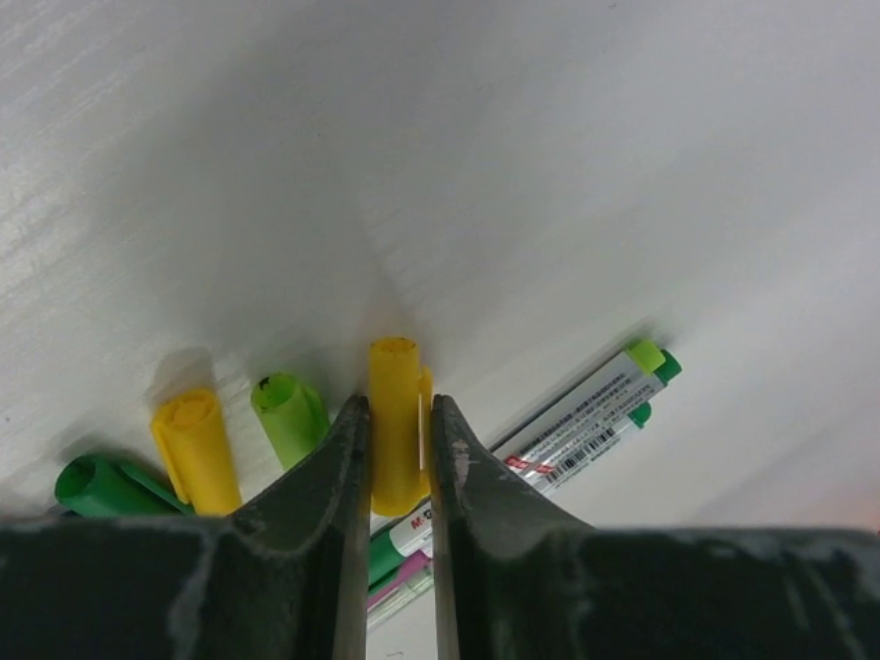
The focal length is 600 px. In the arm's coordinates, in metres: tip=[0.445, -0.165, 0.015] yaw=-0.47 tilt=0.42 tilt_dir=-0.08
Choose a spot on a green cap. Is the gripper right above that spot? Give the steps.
Green cap: pixel (104, 487)
Going straight down, the gripper lands at: (397, 395)
Error right in the image ≈ -0.068 m
Error up in the image ≈ 0.006 m, ignoring height (the point only appears below the landing spot because of the viewpoint)
Image right, in the arm's axes = (cos(yaw), sin(yaw)) = (cos(-0.47), sin(-0.47)) = (0.892, -0.453)
Image up, in the arm's axes = (-sin(yaw), cos(yaw)) = (0.453, 0.892)
Move = error right · image right + error up · image up = -0.068 · (0.892, -0.453) + 0.006 · (0.453, 0.892) = (-0.058, 0.036) m
Target = tip + move = (0.445, -0.165) + (-0.058, 0.036) = (0.387, -0.129) m
Distance to move = √((-0.058)² + 0.036²) = 0.068 m
Lined up (within 0.02 m)? 0.068 ≥ 0.02, so no
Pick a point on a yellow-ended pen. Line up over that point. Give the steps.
Yellow-ended pen: pixel (186, 423)
Going straight down, the gripper lands at: (397, 395)
Error right in the image ≈ -0.048 m
Error up in the image ≈ 0.018 m, ignoring height (the point only appears below the landing spot because of the viewpoint)
Image right, in the arm's axes = (cos(yaw), sin(yaw)) = (cos(-0.47), sin(-0.47)) = (0.892, -0.453)
Image up, in the arm's axes = (-sin(yaw), cos(yaw)) = (0.453, 0.892)
Move = error right · image right + error up · image up = -0.048 · (0.892, -0.453) + 0.018 · (0.453, 0.892) = (-0.035, 0.038) m
Target = tip + move = (0.445, -0.165) + (-0.035, 0.038) = (0.410, -0.127) m
Distance to move = √((-0.035)² + 0.038²) = 0.052 m
Already lined up (within 0.02 m)? 0.052 ≥ 0.02, so no
